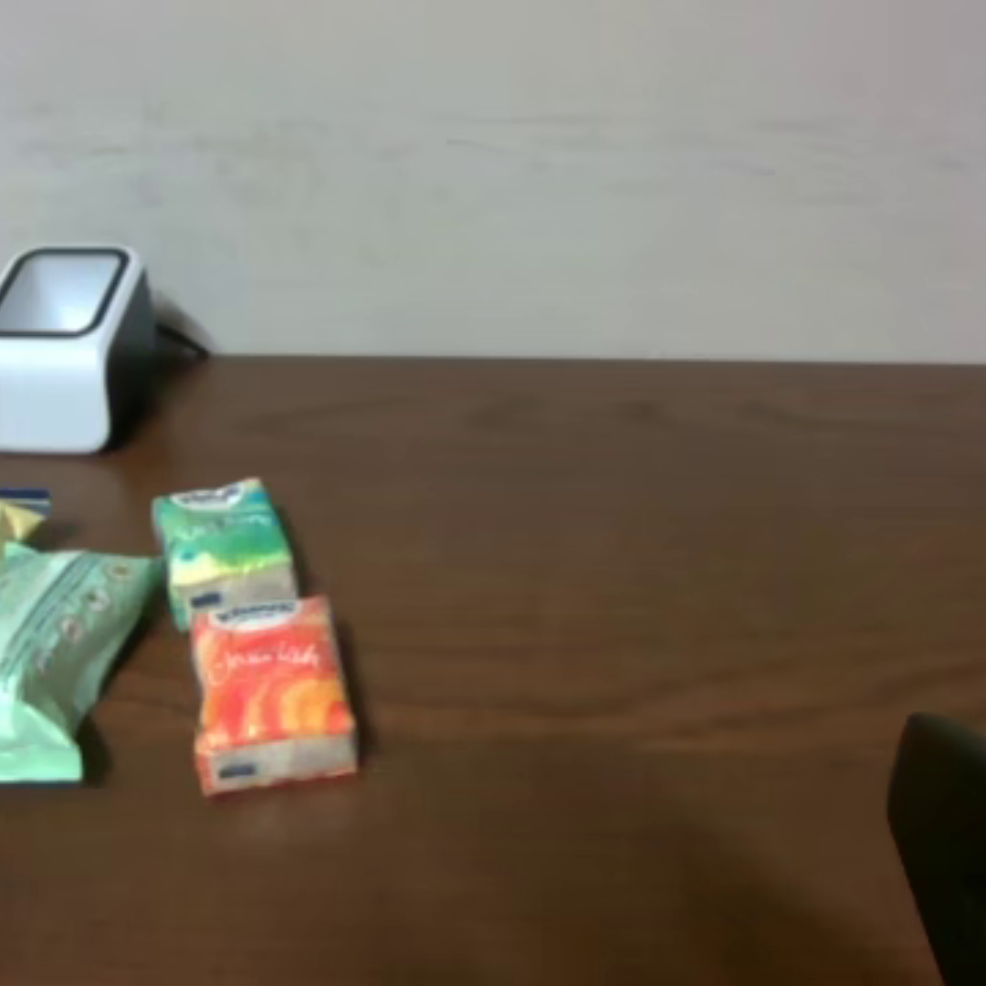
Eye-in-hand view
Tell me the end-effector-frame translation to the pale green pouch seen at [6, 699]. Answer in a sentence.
The TCP reaches the pale green pouch seen at [6, 699] after a tool-frame translation of 13.6 cm left, 11.3 cm down and 16.3 cm forward.
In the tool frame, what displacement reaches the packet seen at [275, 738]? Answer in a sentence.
The fingertips will meet the packet seen at [275, 738] after a gripper-frame move of 4.7 cm left, 12.1 cm down and 15.6 cm forward.
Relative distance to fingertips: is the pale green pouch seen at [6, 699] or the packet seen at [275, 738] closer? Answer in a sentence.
When the pale green pouch seen at [6, 699] and the packet seen at [275, 738] are compared by distance to the fingertips, the closer is the packet.
